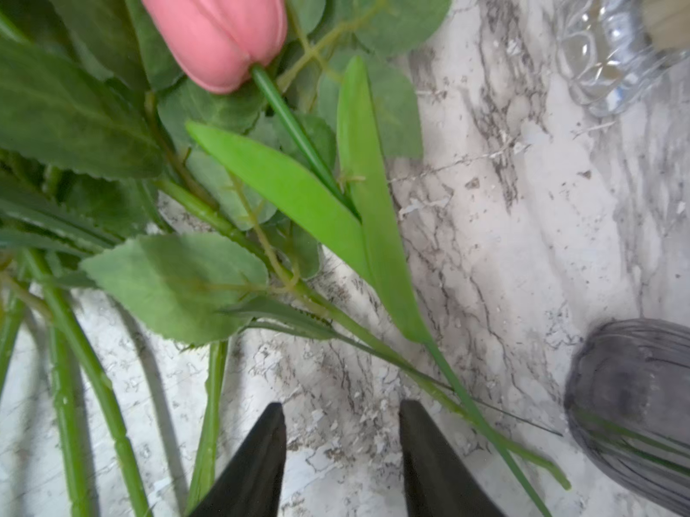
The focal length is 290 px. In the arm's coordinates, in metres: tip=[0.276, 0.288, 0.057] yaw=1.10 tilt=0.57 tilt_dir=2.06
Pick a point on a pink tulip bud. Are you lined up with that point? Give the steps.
Pink tulip bud: pixel (203, 38)
Where the gripper would land: (304, 368)
Gap right in the image: about -0.040 m
Gap up in the image: about 0.102 m
Image right, in the arm's axes = (cos(yaw), sin(yaw)) = (cos(1.10), sin(1.10)) = (0.454, 0.891)
Image up, in the arm's axes = (-sin(yaw), cos(yaw)) = (-0.891, 0.454)
Move = gap right * image right + gap up * image up = -0.040 * (0.454, 0.891) + 0.102 * (-0.891, 0.454) = (-0.109, 0.011) m
New position = tip + move = (0.276, 0.288) + (-0.109, 0.011) = (0.167, 0.299) m
Distance to move = sqrt((-0.109)^2 + 0.011^2) = 0.110 m
Lined up (within 0.02 m)? 0.110 >= 0.02, so no
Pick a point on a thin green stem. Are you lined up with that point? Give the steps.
Thin green stem: pixel (7, 340)
Where the gripper would land: (304, 368)
Gap right in the image: about -0.106 m
Gap up in the image: about 0.023 m
Image right, in the arm's axes = (cos(yaw), sin(yaw)) = (cos(1.10), sin(1.10)) = (0.454, 0.891)
Image up, in the arm's axes = (-sin(yaw), cos(yaw)) = (-0.891, 0.454)
Move = gap right * image right + gap up * image up = -0.106 * (0.454, 0.891) + 0.023 * (-0.891, 0.454) = (-0.069, -0.084) m
New position = tip + move = (0.276, 0.288) + (-0.069, -0.084) = (0.207, 0.204) m
Distance to move = sqrt((-0.069)^2 + (-0.084)^2) = 0.109 m
Lined up (within 0.02 m)? 0.109 >= 0.02, so no
